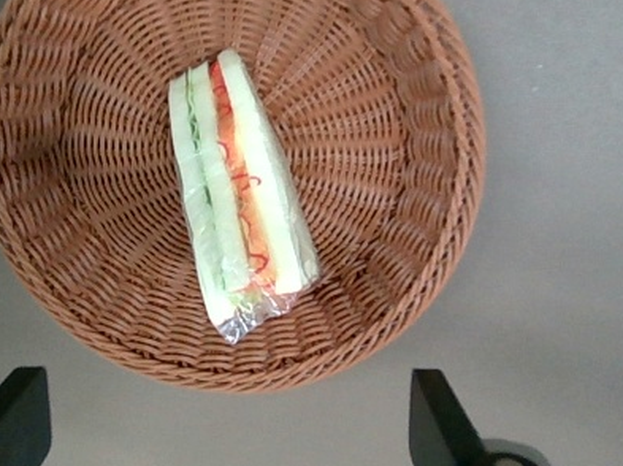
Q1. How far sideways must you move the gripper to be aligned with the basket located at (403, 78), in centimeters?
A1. Best guess: 8.6 centimeters right.

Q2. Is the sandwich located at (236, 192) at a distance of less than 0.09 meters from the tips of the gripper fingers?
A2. no

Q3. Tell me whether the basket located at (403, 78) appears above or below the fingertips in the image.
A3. In the image, the basket located at (403, 78) is above the fingertips.

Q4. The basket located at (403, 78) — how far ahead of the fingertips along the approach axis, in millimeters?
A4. 213 millimeters forward.

